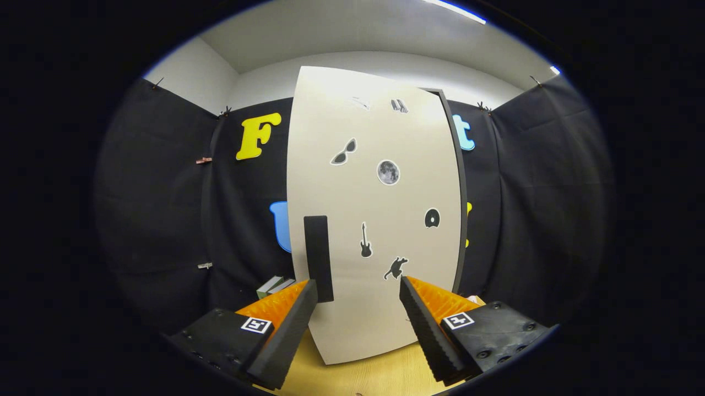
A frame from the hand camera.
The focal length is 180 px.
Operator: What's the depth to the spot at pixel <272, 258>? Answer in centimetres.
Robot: 84.5 centimeters.
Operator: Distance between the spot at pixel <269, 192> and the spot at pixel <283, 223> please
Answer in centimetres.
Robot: 19.5 centimeters.
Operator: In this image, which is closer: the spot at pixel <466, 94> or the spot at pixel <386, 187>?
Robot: The spot at pixel <386, 187>.
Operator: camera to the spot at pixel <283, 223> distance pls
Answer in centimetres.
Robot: 83.9 centimeters.
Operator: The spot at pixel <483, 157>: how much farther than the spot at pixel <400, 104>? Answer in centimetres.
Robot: 54.5 centimeters.
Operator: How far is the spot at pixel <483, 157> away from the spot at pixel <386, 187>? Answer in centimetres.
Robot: 95.9 centimeters.
